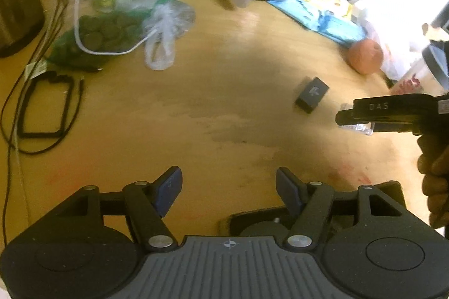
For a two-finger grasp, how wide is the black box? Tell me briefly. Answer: Maybe 3.2 cm.
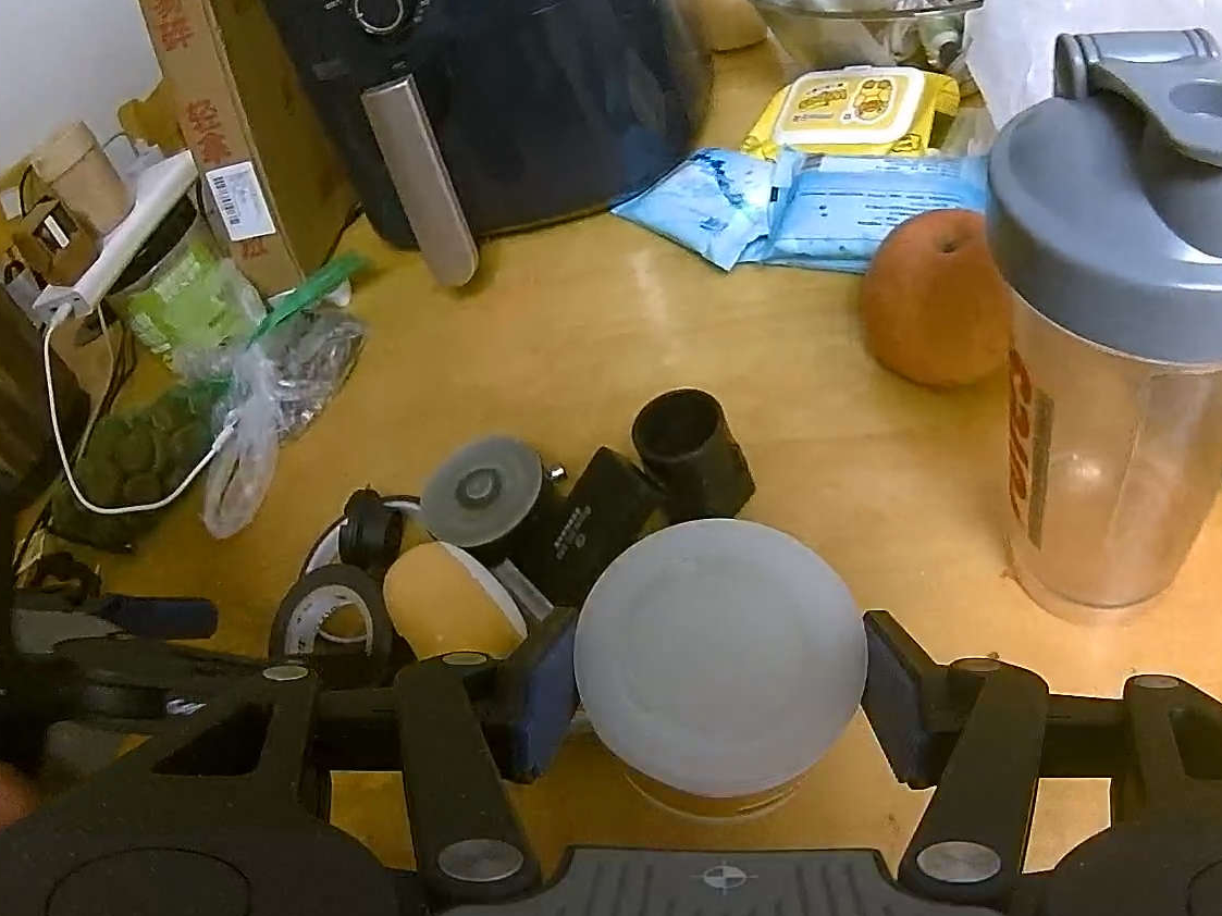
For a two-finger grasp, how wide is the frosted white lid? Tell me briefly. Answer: Maybe 4.6 cm.
